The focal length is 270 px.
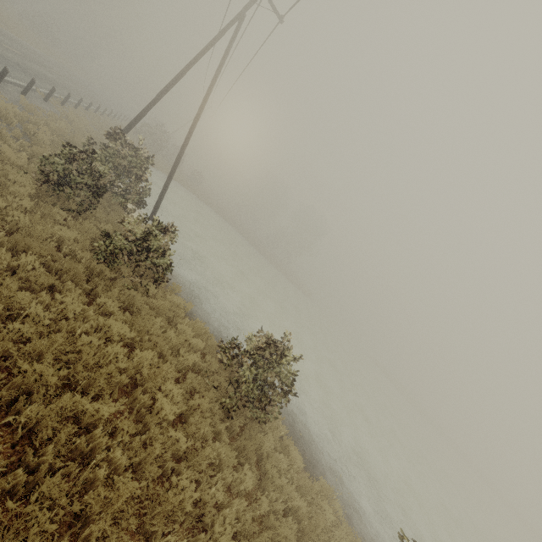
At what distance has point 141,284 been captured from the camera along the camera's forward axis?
8289 millimetres

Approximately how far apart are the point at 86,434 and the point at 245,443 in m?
3.36

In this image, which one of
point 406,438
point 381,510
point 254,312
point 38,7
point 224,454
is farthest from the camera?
point 38,7

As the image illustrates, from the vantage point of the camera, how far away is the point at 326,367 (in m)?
23.0

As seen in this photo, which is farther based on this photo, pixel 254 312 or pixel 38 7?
pixel 38 7

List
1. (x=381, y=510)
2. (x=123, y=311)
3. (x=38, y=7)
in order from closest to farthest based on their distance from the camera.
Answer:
(x=123, y=311), (x=381, y=510), (x=38, y=7)

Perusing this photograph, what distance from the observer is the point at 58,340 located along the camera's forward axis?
181 inches

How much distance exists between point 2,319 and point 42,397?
1806 mm

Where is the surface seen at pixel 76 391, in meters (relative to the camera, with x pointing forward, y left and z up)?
(4.88, 3.50, -2.17)

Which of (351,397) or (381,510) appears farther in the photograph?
(351,397)

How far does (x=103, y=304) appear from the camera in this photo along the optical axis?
21.9 feet

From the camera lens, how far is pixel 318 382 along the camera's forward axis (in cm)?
1772

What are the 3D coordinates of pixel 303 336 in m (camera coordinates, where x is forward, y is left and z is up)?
(25.02, -3.01, -6.06)

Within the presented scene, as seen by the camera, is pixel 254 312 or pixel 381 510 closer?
pixel 381 510

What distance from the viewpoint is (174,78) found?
13.2 m

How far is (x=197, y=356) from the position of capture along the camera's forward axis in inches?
318

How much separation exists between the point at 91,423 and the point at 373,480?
1301 centimetres

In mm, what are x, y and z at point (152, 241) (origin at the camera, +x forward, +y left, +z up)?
(7934, 3483, 855)
